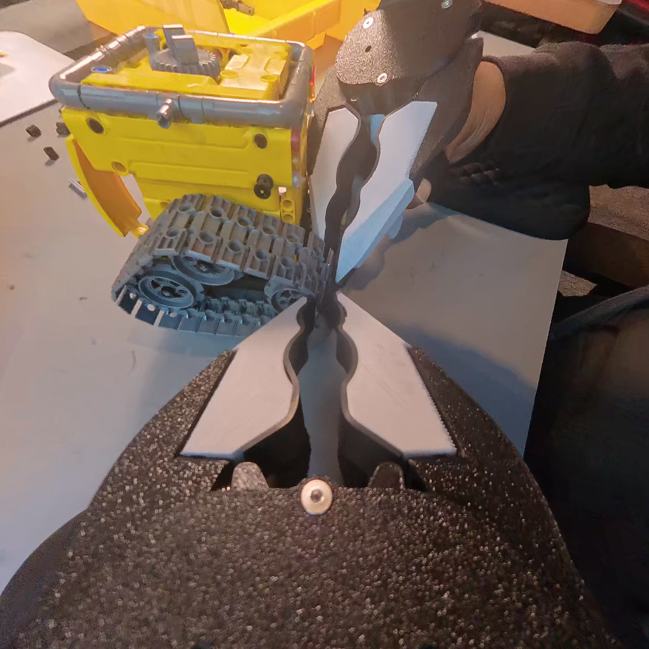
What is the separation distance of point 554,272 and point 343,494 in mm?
293

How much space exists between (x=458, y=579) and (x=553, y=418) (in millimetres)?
200

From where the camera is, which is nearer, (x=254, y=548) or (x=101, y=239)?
(x=254, y=548)

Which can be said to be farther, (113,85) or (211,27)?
(211,27)

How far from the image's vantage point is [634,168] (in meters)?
0.245

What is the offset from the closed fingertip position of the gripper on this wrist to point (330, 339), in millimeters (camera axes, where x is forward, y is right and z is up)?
(49, 4, -26)

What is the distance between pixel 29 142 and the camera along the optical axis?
10.30 inches

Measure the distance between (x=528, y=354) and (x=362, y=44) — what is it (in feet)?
0.767

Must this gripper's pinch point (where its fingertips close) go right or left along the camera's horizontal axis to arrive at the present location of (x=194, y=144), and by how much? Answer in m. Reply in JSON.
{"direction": "left", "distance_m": 0.053}

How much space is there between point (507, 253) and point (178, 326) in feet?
0.927

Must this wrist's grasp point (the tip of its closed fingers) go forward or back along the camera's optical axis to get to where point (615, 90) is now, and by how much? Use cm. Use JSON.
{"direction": "forward", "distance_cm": 5.8}

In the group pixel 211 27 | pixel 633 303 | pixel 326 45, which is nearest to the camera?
pixel 633 303

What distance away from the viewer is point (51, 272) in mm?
205

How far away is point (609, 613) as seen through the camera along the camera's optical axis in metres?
0.128

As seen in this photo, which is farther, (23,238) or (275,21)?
(275,21)

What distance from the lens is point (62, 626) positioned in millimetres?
40

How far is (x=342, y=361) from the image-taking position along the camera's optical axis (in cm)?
11.2

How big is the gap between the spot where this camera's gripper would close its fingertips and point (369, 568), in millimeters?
122

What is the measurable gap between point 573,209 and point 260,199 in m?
0.297

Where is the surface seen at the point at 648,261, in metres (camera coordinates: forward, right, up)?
(0.349, 0.416, 0.080)

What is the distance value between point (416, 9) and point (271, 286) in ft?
0.549

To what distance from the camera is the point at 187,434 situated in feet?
0.220

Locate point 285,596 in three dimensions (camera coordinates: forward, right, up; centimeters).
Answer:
(4.1, -0.6, -4.1)

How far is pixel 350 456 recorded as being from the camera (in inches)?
3.03

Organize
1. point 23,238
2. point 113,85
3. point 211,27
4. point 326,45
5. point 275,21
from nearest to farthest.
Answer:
point 113,85 < point 23,238 < point 211,27 < point 275,21 < point 326,45

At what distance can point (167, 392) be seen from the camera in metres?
0.176

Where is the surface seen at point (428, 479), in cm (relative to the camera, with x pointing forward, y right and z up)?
(5.9, 2.3, -3.4)
